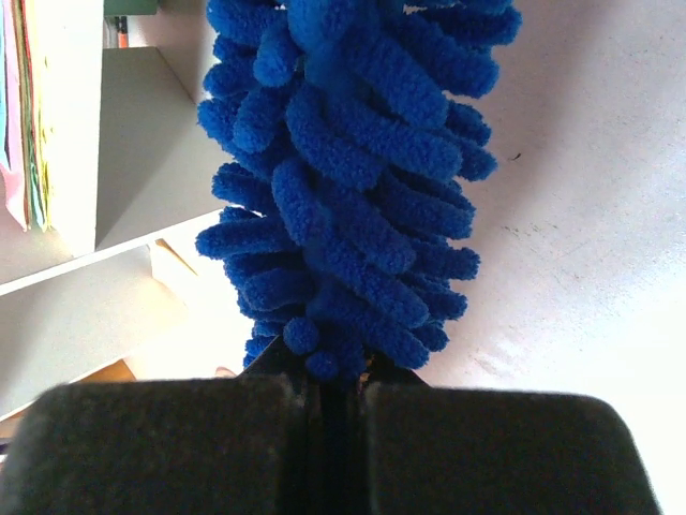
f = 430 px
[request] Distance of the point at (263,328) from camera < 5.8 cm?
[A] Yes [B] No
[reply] B
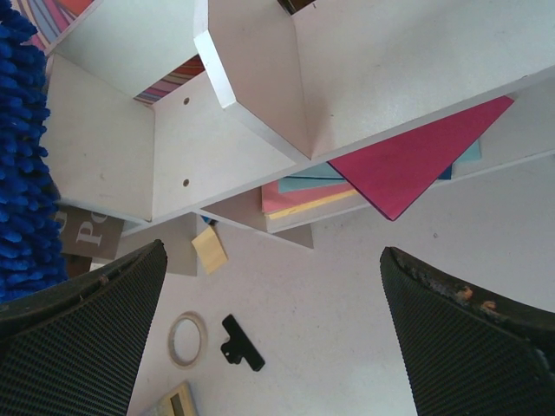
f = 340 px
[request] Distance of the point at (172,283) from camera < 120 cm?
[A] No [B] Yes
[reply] B
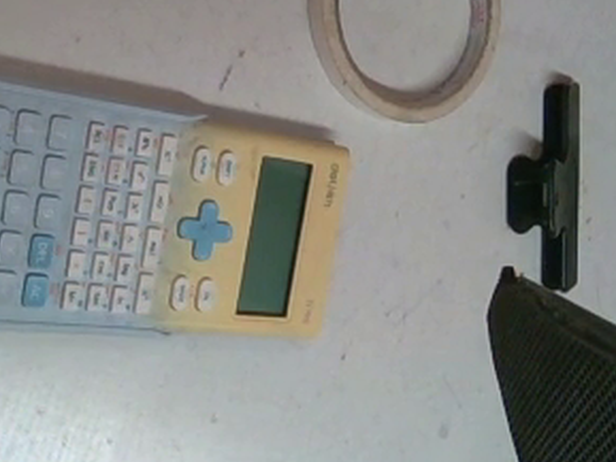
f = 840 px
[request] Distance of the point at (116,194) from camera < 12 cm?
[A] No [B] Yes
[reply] A
